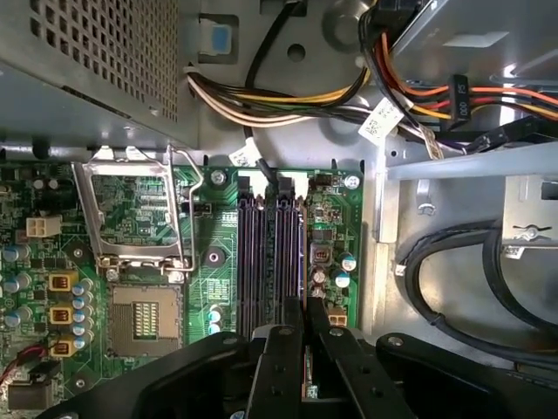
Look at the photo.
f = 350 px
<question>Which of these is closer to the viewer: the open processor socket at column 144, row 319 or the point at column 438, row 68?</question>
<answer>The point at column 438, row 68</answer>
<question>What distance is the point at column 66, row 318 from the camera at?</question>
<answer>18.6 centimetres</answer>
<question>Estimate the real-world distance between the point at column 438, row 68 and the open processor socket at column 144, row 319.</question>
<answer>19.7 centimetres</answer>
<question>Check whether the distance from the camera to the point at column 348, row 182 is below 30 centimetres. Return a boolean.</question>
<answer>True</answer>
